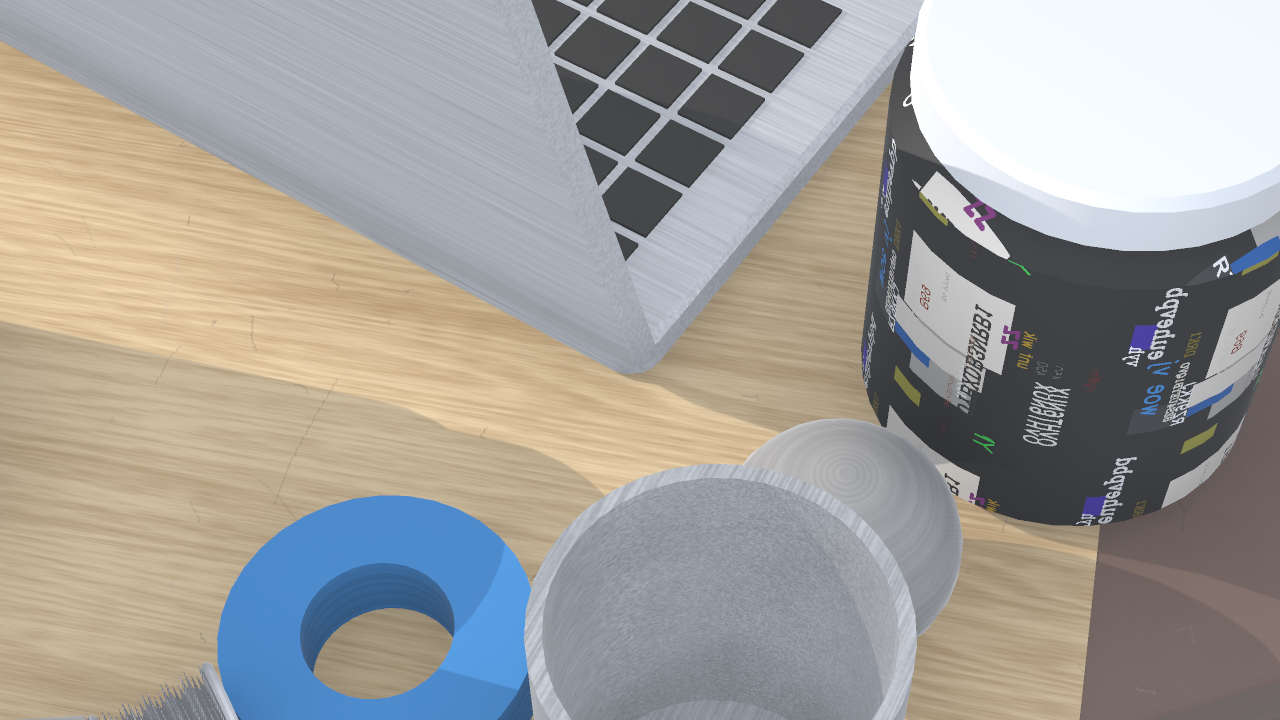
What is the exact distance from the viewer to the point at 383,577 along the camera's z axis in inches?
17.61

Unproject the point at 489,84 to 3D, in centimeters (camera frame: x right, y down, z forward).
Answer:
(-2.7, -5.0, 38.1)

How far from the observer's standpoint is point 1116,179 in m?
0.383

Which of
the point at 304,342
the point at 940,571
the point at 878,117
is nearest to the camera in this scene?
the point at 940,571

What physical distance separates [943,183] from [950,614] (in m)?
0.102

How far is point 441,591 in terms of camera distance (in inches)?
17.31

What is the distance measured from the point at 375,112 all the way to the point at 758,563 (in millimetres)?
124

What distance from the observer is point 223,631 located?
1.421ft

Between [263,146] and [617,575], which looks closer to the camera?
[617,575]

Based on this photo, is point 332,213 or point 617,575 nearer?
point 617,575

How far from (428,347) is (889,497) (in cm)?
13.5

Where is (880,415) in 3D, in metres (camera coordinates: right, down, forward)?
(0.055, 0.013, 0.475)

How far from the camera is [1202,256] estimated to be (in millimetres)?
393

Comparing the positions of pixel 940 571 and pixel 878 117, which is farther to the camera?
pixel 878 117

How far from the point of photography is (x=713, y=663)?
426 mm

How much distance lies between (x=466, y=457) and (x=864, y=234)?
0.380ft

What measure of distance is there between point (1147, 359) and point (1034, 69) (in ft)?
0.202

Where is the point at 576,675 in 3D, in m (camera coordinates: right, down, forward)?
(-0.012, 0.060, 0.397)

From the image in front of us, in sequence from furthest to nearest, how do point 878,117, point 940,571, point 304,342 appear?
1. point 878,117
2. point 304,342
3. point 940,571

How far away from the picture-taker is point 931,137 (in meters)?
0.404

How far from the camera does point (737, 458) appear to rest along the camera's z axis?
1.574ft

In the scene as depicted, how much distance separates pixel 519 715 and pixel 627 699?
23 mm

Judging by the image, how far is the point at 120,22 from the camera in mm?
483
